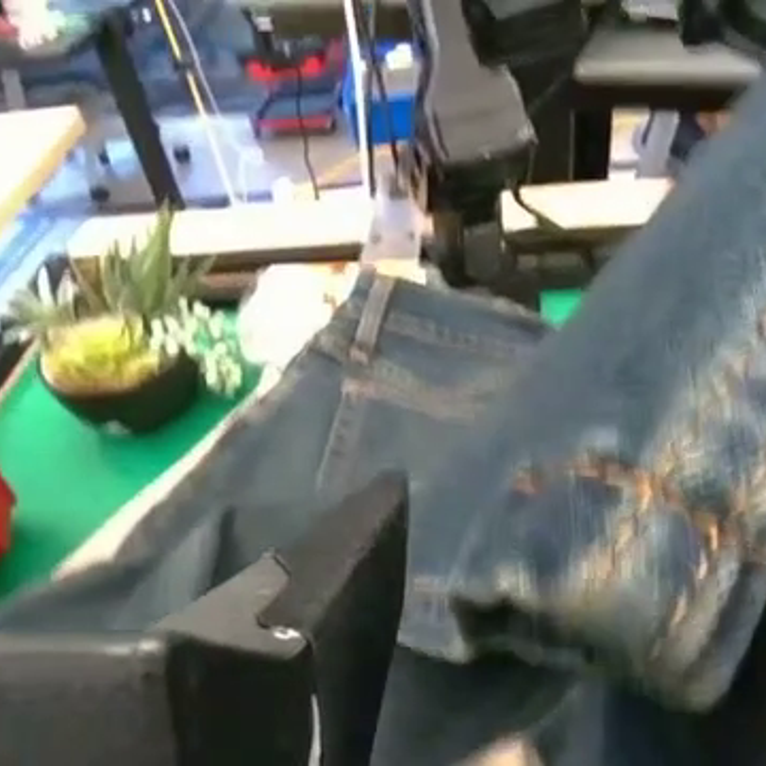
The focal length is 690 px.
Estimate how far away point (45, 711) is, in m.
0.036
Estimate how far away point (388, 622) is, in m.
0.088
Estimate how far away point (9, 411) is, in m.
0.504
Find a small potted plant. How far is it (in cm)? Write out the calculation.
Location: (115, 322)
Opposite edges: (89, 263), (169, 420)
Size in pixels = sqrt((169 - 89)^2 + (420 - 263)^2) = 176 px
Actual size: about 12.1 cm
Distance = focal length * actual size / size in pixels = 690 * 12.1 / 176 = 47.4 cm
